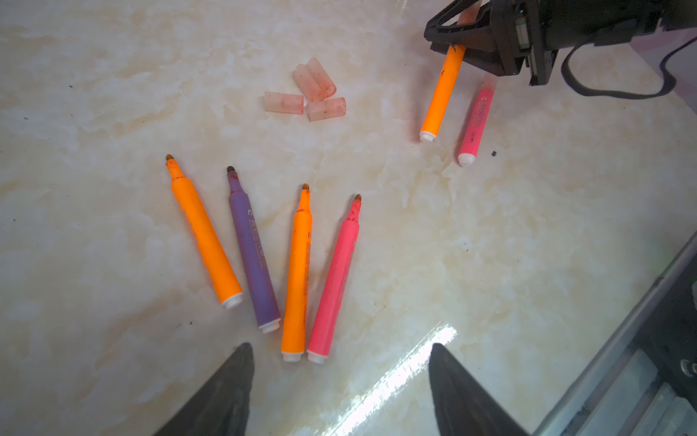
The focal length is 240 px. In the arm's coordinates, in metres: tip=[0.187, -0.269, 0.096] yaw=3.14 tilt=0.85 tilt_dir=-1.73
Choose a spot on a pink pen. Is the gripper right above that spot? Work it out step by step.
Pink pen: pixel (334, 279)
Spot straight below the gripper: (316, 341)
Gap right in the picture ≈ 0.012 m
Gap up in the picture ≈ 0.039 m
Picture right, in the arm's axes = (cos(yaw), sin(yaw)) = (cos(3.14), sin(3.14)) = (-1.000, 0.002)
Picture up, in the arm's axes = (-sin(yaw), cos(yaw)) = (-0.002, -1.000)
Move = gap right × picture right + gap up × picture up = 0.012 × (-1.000, 0.002) + 0.039 × (-0.002, -1.000) = (-0.012, -0.039) m
Goal = tip + move = (0.187, -0.269) + (-0.012, -0.039) = (0.175, -0.308) m
Length of the move = √((-0.012)² + (-0.039)²) = 0.041 m
Lined up (within 0.02 m)? 0.041 ≥ 0.02, so no
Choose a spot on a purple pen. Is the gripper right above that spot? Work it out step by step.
Purple pen: pixel (252, 249)
Spot straight below the gripper: (316, 341)
Gap right in the picture ≈ -0.048 m
Gap up in the picture ≈ 0.058 m
Picture right, in the arm's axes = (cos(yaw), sin(yaw)) = (cos(3.14), sin(3.14)) = (-1.000, 0.002)
Picture up, in the arm's axes = (-sin(yaw), cos(yaw)) = (-0.002, -1.000)
Move = gap right × picture right + gap up × picture up = -0.048 × (-1.000, 0.002) + 0.058 × (-0.002, -1.000) = (0.048, -0.058) m
Goal = tip + move = (0.187, -0.269) + (0.048, -0.058) = (0.235, -0.327) m
Length of the move = √(0.048² + (-0.058)²) = 0.075 m
Lined up (within 0.02 m)? 0.075 ≥ 0.02, so no
